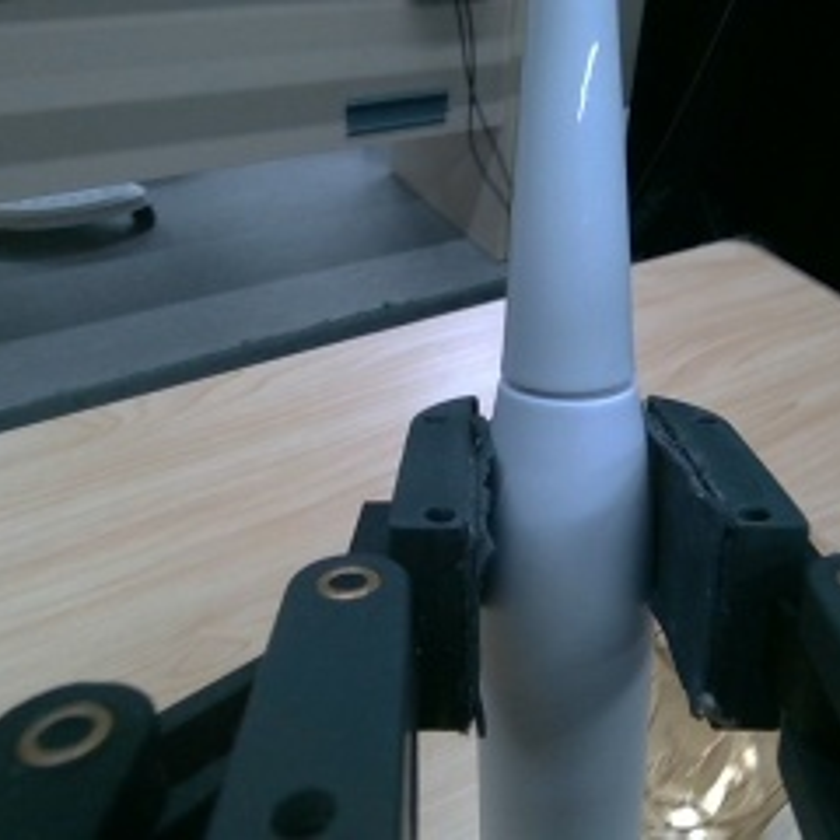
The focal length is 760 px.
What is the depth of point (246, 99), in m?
1.246
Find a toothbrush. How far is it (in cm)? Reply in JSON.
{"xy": [568, 663], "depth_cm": 9.6}
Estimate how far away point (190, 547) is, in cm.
35.5
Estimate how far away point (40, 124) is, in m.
1.115
